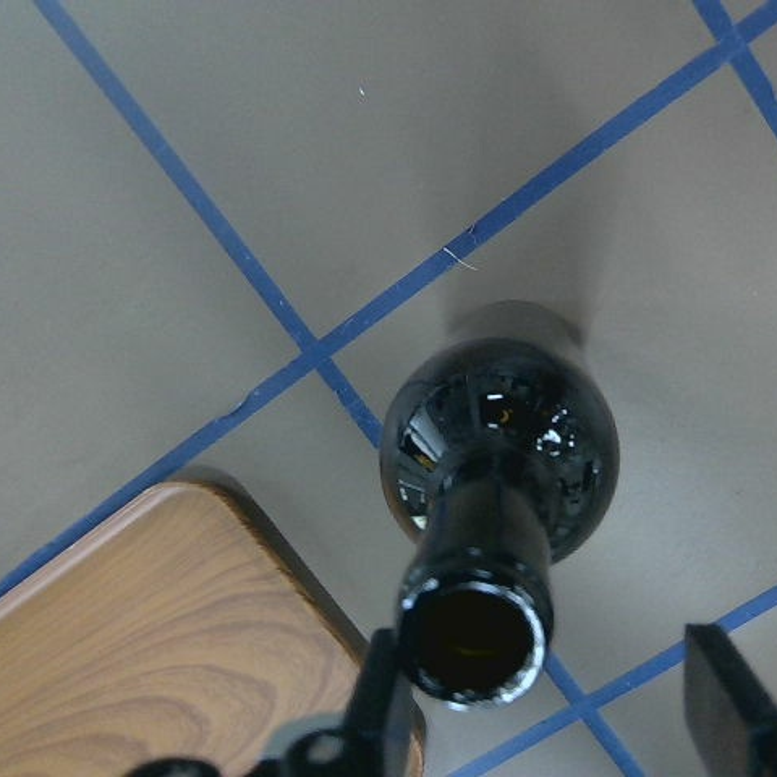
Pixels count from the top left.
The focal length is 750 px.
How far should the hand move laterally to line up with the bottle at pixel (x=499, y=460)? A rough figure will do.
Left by 10 mm
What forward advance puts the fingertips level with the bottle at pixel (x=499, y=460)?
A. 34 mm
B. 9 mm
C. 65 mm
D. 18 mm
A. 34 mm
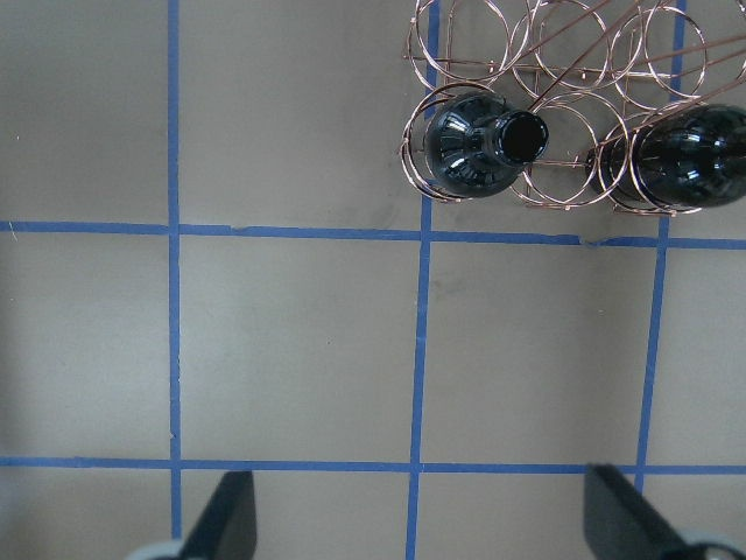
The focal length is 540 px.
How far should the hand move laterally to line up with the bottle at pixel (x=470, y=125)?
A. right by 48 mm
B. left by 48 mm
A. right by 48 mm
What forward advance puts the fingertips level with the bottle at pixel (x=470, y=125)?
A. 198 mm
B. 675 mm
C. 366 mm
A. 198 mm
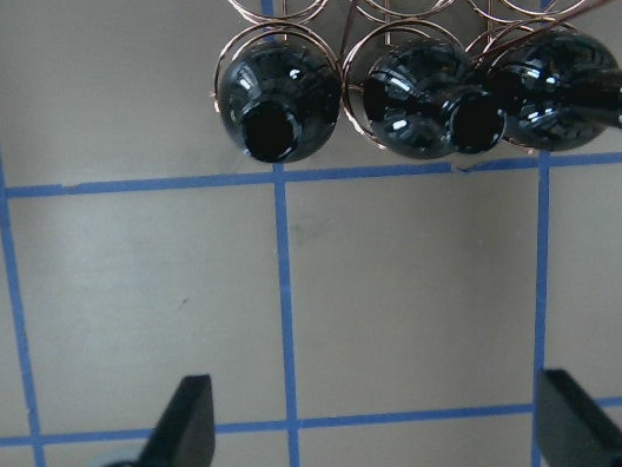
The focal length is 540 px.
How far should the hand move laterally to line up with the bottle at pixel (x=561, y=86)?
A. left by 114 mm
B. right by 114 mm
B. right by 114 mm
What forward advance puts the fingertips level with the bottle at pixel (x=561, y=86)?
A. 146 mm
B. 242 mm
A. 146 mm
